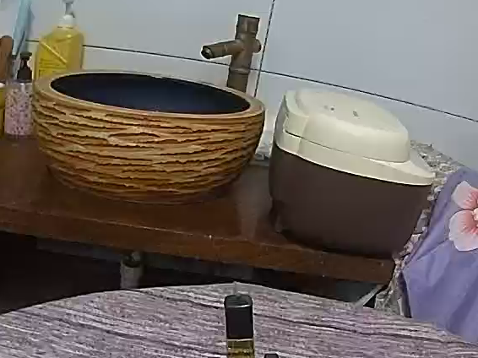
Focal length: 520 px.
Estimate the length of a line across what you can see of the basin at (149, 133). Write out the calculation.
Actual size: about 33.9 cm
Opposite edges: (34, 130), (256, 147)
Size in pixels = sqrt((256 - 34)^2 + (147 - 130)^2) = 223 px
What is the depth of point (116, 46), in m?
1.02
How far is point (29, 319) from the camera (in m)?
0.45
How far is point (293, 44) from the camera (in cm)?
104.3
